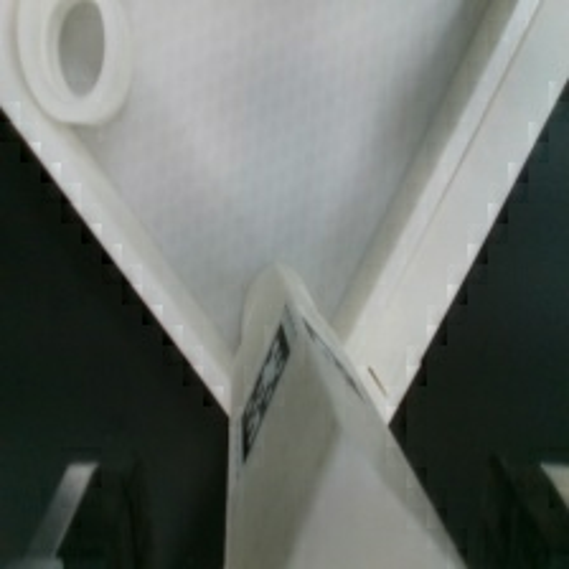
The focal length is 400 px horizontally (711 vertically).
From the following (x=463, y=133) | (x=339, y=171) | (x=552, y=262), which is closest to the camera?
(x=463, y=133)

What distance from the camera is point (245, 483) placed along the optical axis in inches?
3.63

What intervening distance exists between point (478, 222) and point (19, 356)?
0.666 feet

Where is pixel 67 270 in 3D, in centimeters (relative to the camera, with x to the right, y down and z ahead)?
(-9.8, -0.2, 17.8)

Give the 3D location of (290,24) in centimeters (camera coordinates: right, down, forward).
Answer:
(0.1, -6.3, 17.7)

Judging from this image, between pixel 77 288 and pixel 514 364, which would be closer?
pixel 77 288

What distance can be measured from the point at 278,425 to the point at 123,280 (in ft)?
0.393

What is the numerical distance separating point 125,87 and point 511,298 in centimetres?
19.2

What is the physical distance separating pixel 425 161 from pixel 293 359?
10.9 centimetres

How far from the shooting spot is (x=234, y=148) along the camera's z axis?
17.9cm

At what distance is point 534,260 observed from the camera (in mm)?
205

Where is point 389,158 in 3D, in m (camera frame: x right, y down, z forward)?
(0.048, -0.032, 0.188)

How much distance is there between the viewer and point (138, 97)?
0.172 meters

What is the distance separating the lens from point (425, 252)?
168 millimetres

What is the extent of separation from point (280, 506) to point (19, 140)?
16.1cm

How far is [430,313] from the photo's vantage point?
6.68 inches

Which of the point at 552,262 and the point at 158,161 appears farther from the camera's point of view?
the point at 552,262

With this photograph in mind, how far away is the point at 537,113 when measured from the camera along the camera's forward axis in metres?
0.167

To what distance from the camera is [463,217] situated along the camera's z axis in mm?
168

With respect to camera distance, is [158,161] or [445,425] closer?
[158,161]

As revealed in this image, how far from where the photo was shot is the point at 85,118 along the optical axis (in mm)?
150

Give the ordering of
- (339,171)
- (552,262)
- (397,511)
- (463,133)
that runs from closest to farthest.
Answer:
(397,511) → (463,133) → (339,171) → (552,262)

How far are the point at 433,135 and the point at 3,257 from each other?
0.191 meters
